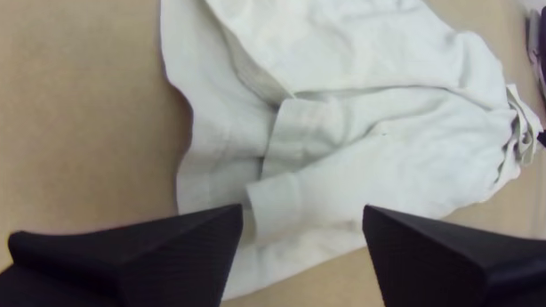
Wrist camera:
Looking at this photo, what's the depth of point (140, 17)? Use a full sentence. Point (140, 17) appears at a camera distance of 0.134 meters.
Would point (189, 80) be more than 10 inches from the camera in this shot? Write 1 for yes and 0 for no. 0
